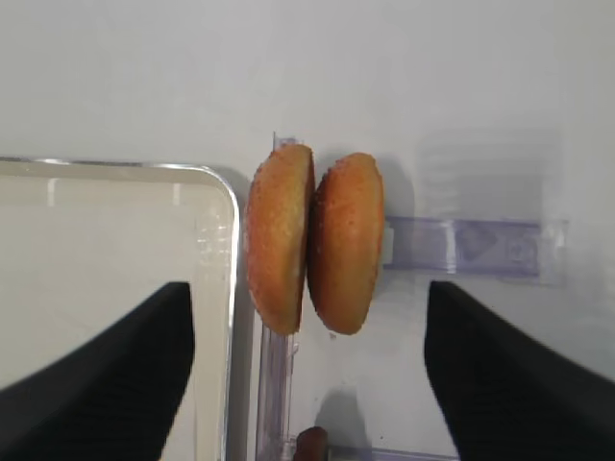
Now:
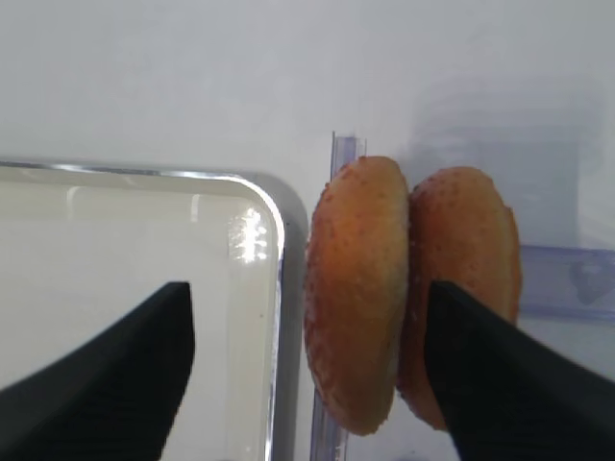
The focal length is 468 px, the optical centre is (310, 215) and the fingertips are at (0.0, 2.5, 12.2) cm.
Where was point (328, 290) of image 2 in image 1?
[256, 226]
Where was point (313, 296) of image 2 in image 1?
[248, 234]
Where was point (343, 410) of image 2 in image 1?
[267, 310]
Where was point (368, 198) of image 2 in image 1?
[282, 166]
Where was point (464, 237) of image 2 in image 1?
[348, 194]
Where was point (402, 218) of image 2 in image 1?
[303, 178]
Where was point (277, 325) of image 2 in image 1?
[233, 281]
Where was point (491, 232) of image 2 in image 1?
[366, 190]
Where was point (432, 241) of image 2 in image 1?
[330, 198]
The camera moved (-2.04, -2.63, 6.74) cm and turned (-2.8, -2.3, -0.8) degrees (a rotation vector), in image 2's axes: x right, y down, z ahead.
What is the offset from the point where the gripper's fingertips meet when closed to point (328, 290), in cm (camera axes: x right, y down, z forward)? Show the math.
Same point in image 1: (256, 226)
Lens distortion: small
Without the rotation = (256, 226) rotated by (2.8, 2.3, 0.8) degrees = (275, 203)
Parallax in y = 203 - 290 = -87 px
Pixels from centre = 203 - 215 = -12 px
Depth = (focal length · move down - pixels from centre · move ahead) / parallax = (468 · (-2.63) - (-12) · 6.74) / (-87) = (-1230.84 - (-80.88)) / (-87) = -1149.96 / (-87) = 13.2 cm
Right of the camera = (x - centre x) · depth / focal length = (328 - 310) · 13.2 / 468 = 0.5 cm
Down from the camera = (y - centre y) · depth / focal length = (290 - 215) · 13.2 / 468 = 2.1 cm
From the fingertips = (right, down, depth) - fingertips = (0.5, 2.1, 13.2) - (0.0, 2.5, 12.2) = (0.5, -0.4, 1.0) cm
Between the fingers? maybe
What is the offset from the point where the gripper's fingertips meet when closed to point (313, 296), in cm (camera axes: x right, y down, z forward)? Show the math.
Same point in image 1: (248, 234)
Lens distortion: small
Without the rotation = (248, 234) rotated by (2.8, 2.3, 0.8) degrees = (267, 210)
Parallax in y = 210 - 296 = -86 px
Pixels from centre = 210 - 215 = -5 px
Depth = (focal length · move down - pixels from centre · move ahead) / parallax = (468 · (-2.63) - (-5) · 6.74) / (-86) = (-1230.84 - (-33.7)) / (-86) = -1197.14 / (-86) = 13.9 cm
Right of the camera = (x - centre x) · depth / focal length = (313 - 310) · 13.9 / 468 = 0.1 cm
Down from the camera = (y - centre y) · depth / focal length = (296 - 215) · 13.9 / 468 = 2.4 cm
From the fingertips = (right, down, depth) - fingertips = (0.1, 2.4, 13.9) - (0.0, 2.5, 12.2) = (0.1, -0.1, 1.7) cm
Between the fingers? no
